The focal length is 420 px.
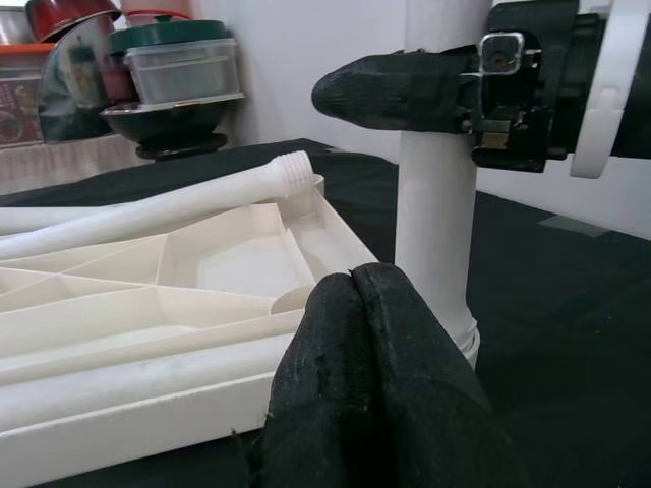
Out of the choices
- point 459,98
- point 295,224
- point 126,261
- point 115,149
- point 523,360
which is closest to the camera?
point 459,98

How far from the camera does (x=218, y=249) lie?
35.9 centimetres

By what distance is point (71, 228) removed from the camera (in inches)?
13.90

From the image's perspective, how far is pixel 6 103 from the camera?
109.1 centimetres

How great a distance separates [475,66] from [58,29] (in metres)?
1.389

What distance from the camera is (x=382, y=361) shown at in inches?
2.53

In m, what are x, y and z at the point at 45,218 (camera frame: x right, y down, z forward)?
(-0.254, -0.026, 0.366)

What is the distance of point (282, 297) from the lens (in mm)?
215

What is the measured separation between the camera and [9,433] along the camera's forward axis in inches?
6.62

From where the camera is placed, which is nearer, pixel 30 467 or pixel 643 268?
pixel 30 467

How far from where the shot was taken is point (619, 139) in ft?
0.454

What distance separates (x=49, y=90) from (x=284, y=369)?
1367mm

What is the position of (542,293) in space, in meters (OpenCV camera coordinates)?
(0.167, 0.036, 0.311)

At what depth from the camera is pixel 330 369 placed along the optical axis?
2.44 inches

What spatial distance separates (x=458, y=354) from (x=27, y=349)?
25.5cm

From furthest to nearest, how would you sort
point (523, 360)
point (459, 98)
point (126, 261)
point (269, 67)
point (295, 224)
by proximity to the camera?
point (269, 67)
point (295, 224)
point (126, 261)
point (523, 360)
point (459, 98)

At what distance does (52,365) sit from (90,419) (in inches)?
1.40

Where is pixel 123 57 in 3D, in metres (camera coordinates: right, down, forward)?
(-0.509, -0.478, 1.014)

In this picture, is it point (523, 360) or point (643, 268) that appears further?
point (643, 268)

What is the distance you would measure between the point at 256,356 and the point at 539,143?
14.8 centimetres

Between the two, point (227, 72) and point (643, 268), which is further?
point (227, 72)

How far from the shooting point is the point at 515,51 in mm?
136

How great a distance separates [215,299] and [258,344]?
0.047 meters
